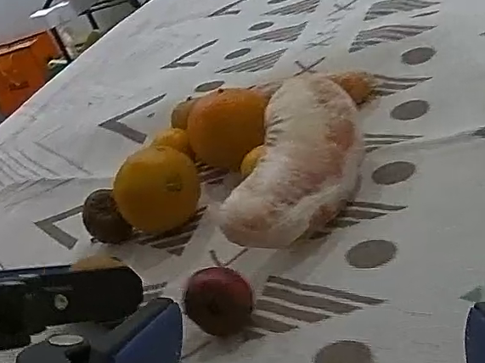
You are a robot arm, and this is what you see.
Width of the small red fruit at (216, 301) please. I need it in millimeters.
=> It measures about 24 mm.
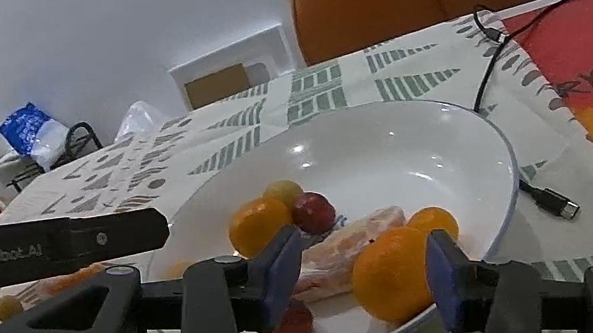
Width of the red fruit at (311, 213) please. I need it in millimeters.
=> It measures about 25 mm.
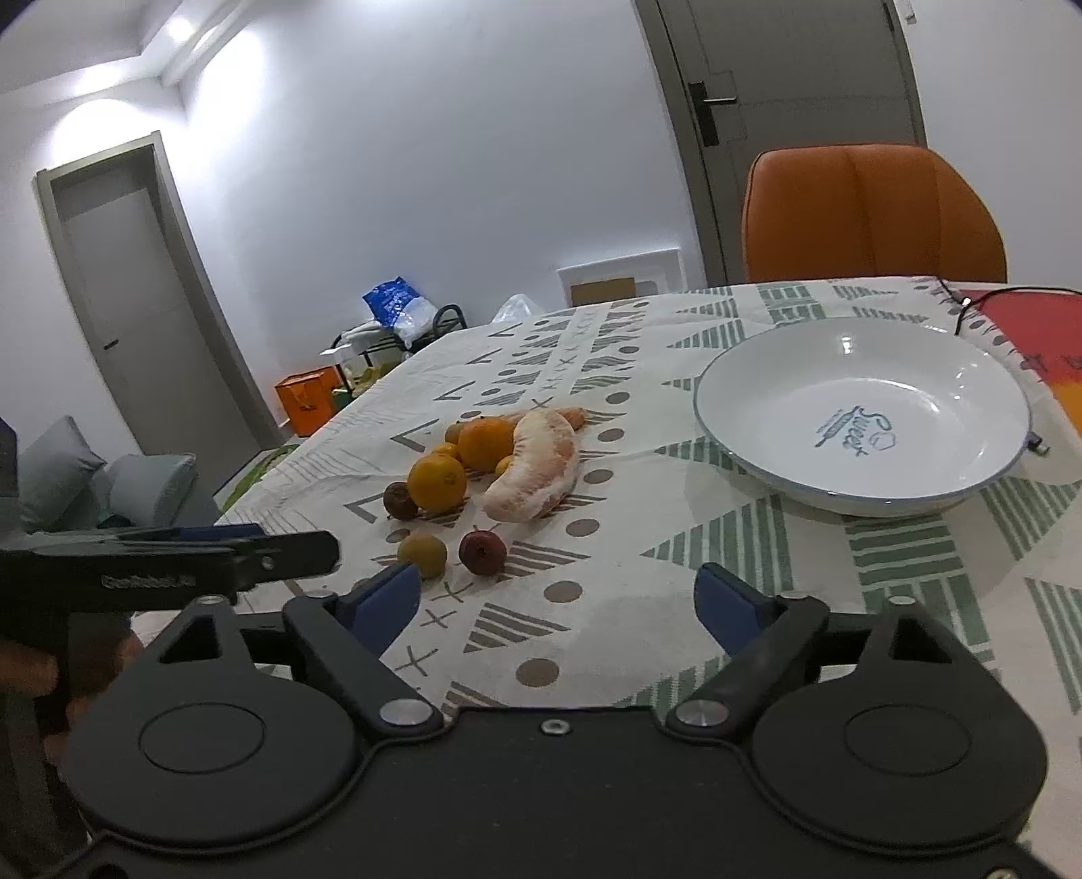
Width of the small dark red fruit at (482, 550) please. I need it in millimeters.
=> It measures about 25 mm.
